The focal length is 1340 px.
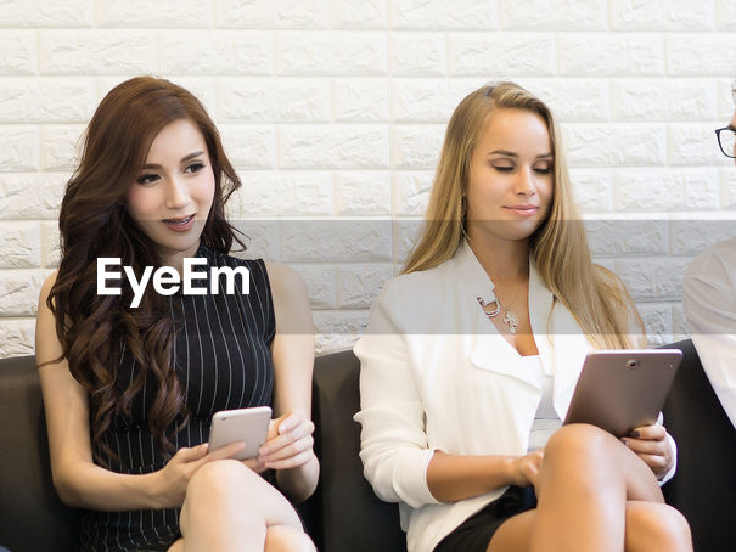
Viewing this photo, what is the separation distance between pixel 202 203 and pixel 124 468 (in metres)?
0.54

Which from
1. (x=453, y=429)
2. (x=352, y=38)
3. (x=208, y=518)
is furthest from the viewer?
(x=352, y=38)

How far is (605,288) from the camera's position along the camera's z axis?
2.83 meters

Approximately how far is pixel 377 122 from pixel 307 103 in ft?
0.56

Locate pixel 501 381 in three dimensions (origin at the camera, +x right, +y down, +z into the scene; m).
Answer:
(0.26, 0.20, 2.62)

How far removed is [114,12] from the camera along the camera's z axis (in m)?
2.93

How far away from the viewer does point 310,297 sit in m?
3.06

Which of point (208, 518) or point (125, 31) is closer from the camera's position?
point (208, 518)

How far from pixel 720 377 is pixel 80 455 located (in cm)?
130

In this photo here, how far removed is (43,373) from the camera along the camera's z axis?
2497 millimetres

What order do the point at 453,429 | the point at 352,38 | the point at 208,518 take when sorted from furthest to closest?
the point at 352,38 → the point at 453,429 → the point at 208,518

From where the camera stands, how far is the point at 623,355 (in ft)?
7.41

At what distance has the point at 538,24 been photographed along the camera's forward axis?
3184 millimetres

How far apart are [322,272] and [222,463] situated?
3.13 ft

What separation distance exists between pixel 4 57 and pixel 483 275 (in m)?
1.14

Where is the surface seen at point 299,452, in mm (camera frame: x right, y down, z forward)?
(-121, 312, 2354)

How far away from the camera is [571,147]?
321 cm

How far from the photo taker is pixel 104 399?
2.45 meters

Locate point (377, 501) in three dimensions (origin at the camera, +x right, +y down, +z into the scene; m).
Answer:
(0.02, 0.45, 2.69)

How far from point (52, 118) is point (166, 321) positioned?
2.13 ft

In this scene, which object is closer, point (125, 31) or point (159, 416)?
point (159, 416)

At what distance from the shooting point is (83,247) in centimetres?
257

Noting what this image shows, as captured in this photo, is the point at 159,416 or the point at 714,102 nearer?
the point at 159,416
